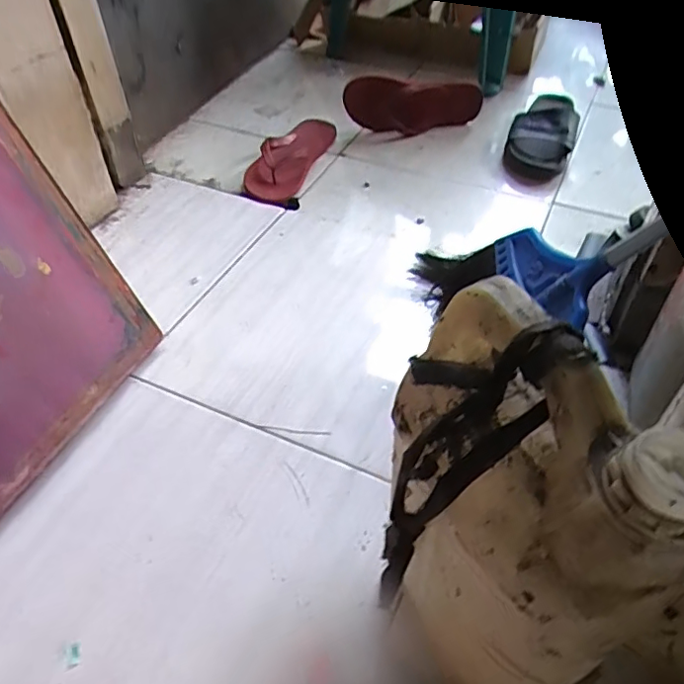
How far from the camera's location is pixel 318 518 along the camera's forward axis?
56.5cm

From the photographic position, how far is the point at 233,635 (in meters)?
0.494

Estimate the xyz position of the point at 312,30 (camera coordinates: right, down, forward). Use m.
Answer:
(-0.071, -0.764, 1.378)

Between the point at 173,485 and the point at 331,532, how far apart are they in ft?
0.578

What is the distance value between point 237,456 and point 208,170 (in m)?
0.592

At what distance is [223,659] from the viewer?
0.479 metres

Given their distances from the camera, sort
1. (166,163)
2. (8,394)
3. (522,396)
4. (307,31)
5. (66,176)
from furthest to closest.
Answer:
(307,31) > (166,163) > (66,176) > (8,394) > (522,396)

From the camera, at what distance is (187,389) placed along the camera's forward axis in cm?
67.9

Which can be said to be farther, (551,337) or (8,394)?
(8,394)

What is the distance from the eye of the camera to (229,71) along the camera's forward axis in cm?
118.8

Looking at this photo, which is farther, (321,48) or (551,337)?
(321,48)

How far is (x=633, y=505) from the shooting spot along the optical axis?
9.26 inches

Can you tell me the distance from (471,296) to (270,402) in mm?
393

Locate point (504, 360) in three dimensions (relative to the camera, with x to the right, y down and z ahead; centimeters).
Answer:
(8.2, 0.9, 28.5)

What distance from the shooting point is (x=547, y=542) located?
268 millimetres

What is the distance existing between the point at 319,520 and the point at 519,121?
0.823 meters

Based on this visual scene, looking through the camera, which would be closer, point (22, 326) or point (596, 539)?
point (596, 539)

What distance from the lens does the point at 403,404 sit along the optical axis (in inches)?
13.57

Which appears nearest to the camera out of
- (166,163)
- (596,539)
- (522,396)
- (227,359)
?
(596,539)

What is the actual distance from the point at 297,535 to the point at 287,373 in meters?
0.205

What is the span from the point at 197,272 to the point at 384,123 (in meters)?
0.508

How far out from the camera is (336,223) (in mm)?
916

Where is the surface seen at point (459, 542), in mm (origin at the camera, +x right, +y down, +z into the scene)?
(66, 113, 317)
